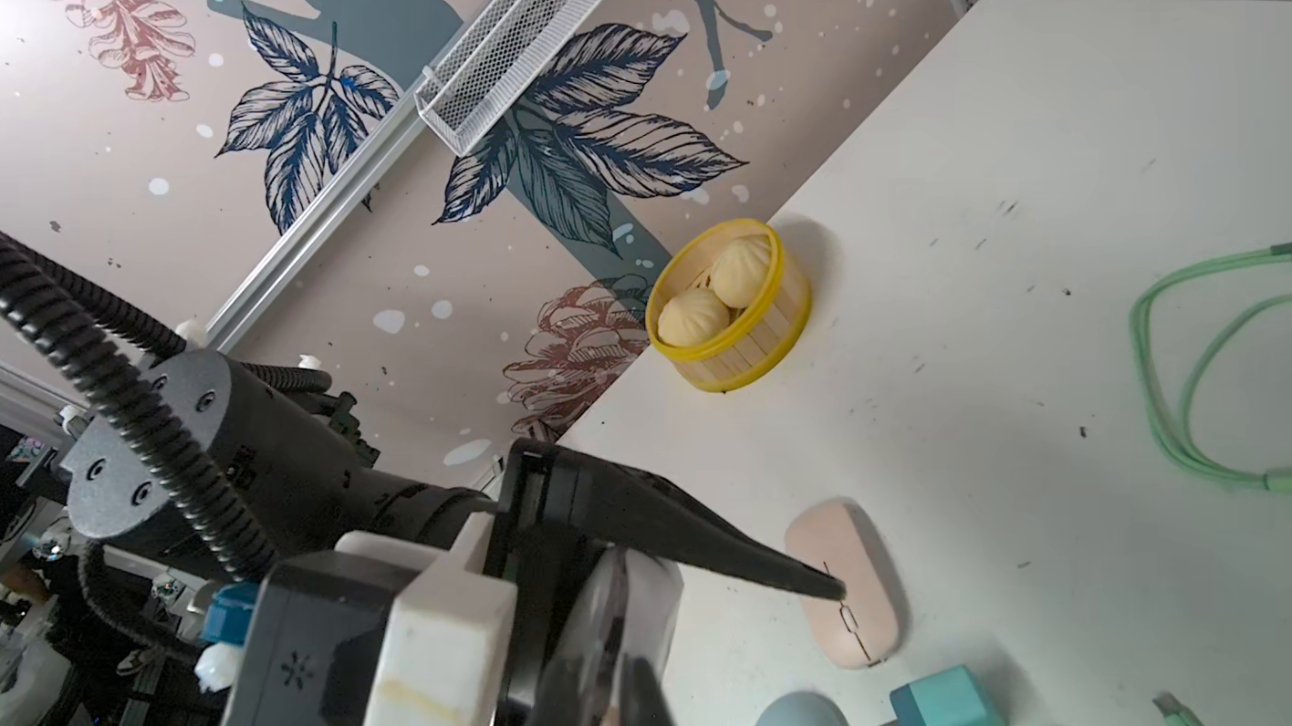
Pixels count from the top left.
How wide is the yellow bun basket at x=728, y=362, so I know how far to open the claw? Roughly 146 mm.
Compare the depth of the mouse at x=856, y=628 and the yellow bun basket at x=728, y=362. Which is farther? The yellow bun basket.
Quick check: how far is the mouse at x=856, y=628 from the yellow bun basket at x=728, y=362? Somewhere around 251 mm.
